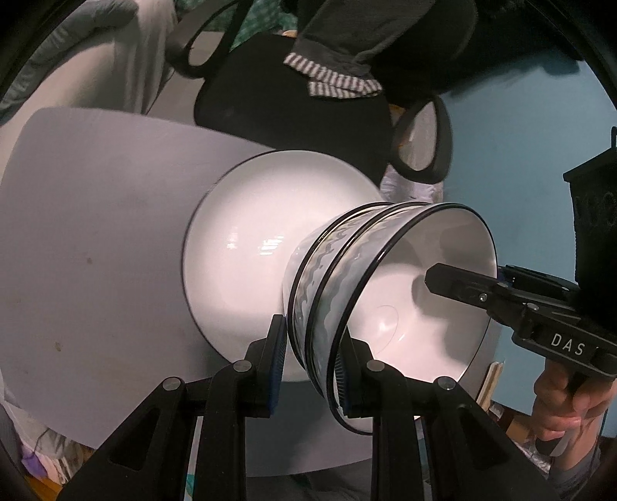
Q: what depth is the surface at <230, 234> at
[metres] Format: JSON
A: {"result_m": 0.162}
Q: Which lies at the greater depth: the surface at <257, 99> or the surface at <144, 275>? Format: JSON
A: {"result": "surface at <257, 99>"}
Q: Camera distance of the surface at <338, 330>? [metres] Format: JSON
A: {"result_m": 0.079}
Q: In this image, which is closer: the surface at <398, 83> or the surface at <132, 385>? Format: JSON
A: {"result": "surface at <132, 385>"}
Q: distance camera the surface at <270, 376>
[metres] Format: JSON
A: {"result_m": 0.073}
